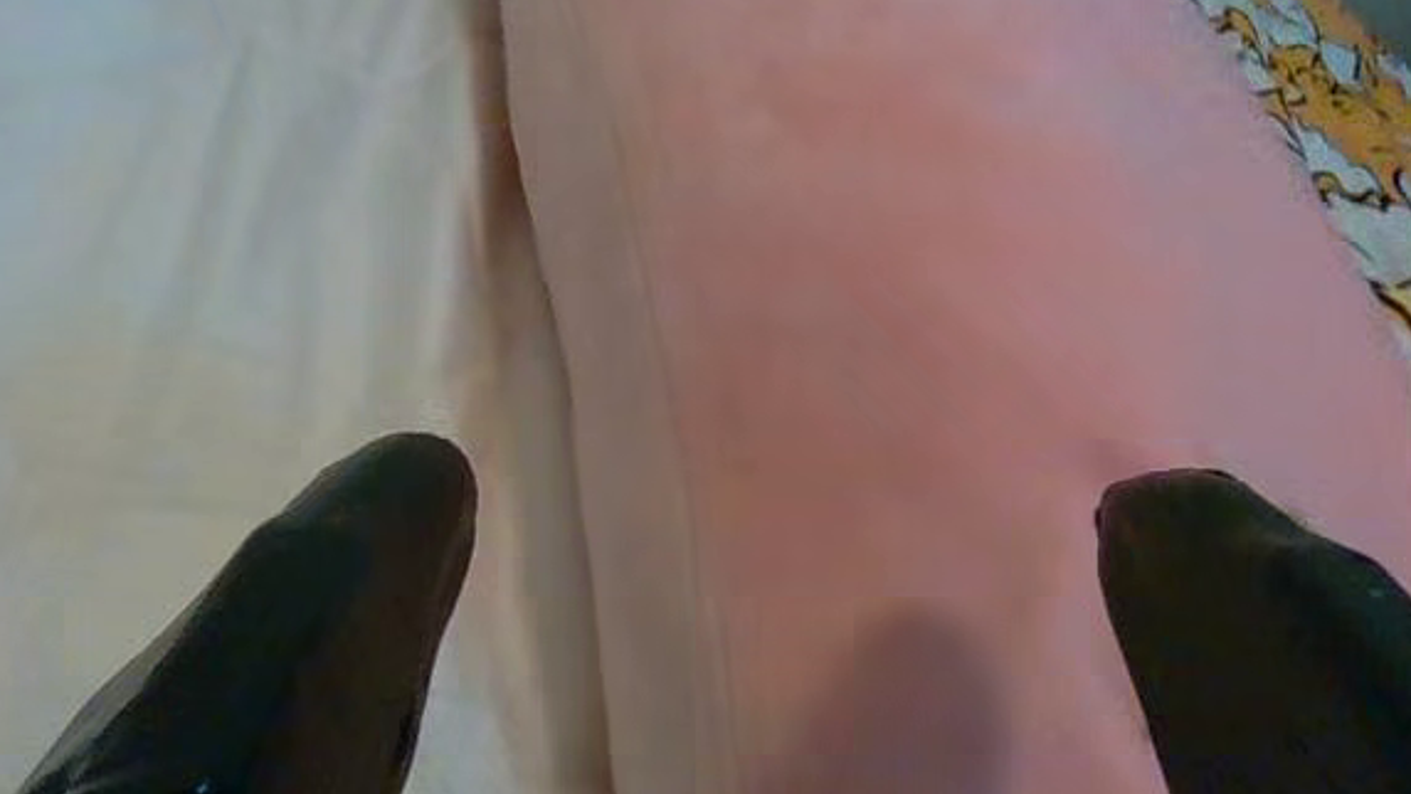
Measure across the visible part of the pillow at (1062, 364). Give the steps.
True size ≈ 16.4 cm
Endpoints: (577, 430), (1379, 322)
Size in the image = √((1379 − 577)² + (430 − 322)²) = 809 px
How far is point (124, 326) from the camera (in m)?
0.201
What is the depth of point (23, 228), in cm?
20.0
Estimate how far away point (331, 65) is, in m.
0.267
